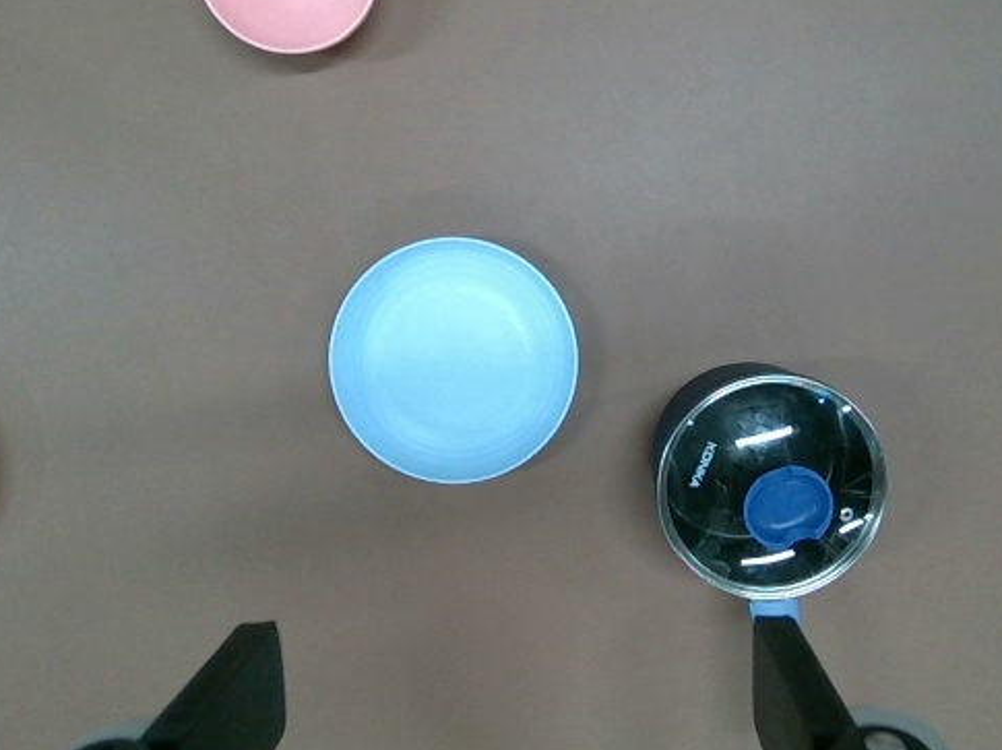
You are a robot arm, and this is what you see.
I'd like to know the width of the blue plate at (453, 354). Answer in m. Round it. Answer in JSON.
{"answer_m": 0.20}

